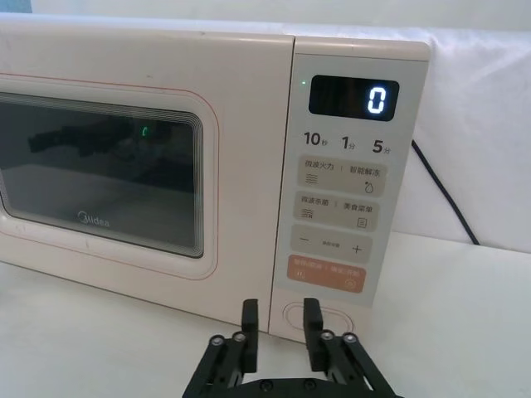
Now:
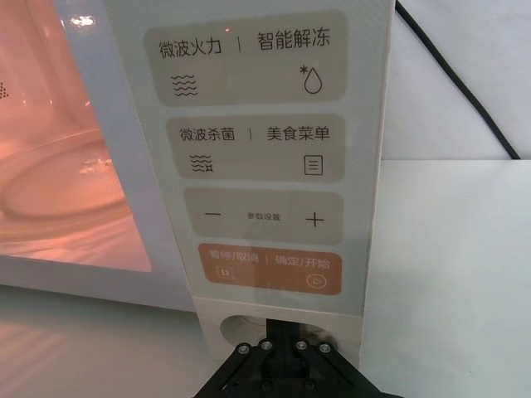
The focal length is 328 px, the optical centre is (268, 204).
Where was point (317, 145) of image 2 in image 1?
[365, 214]
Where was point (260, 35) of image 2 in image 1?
[351, 166]
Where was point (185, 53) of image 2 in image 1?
[316, 166]
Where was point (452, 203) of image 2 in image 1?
[428, 267]
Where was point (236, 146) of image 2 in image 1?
[327, 208]
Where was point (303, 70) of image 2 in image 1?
[366, 183]
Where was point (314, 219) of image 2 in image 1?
[356, 249]
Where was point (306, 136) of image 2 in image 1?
[361, 209]
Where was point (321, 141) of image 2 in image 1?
[367, 212]
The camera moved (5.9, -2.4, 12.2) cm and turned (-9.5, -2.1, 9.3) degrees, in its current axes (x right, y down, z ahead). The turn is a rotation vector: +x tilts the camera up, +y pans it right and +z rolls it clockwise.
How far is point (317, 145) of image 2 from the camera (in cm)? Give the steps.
Same point in image 1: (365, 214)
Lens distortion: small
With the camera's turn undone = (365, 214) rotated by (9.5, 2.1, -9.3) degrees = (375, 142)
Disparity in x = 375 - 317 = 58 px
Pixels from centre = 375 - 268 = 107 px
Depth = (focal length · move right - pixels from centre · move ahead) / disparity = (328 · 5.9 - 107 · 12.2) / 58 = (1935.2 - 1305.4) / 58 = 629.8 / 58 = 10.9 cm
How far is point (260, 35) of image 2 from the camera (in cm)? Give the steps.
Same point in image 1: (351, 166)
Lens distortion: small
With the camera's turn undone = (351, 166) rotated by (9.5, 2.1, -9.3) degrees = (355, 94)
Disparity in x = 355 - 260 = 95 px
Pixels from centre = 355 - 268 = 87 px
Depth = (focal length · move right - pixels from centre · move ahead) / disparity = (328 · 5.9 - 87 · 12.2) / 95 = (1935.2 - 1061.4) / 95 = 873.8 / 95 = 9.2 cm
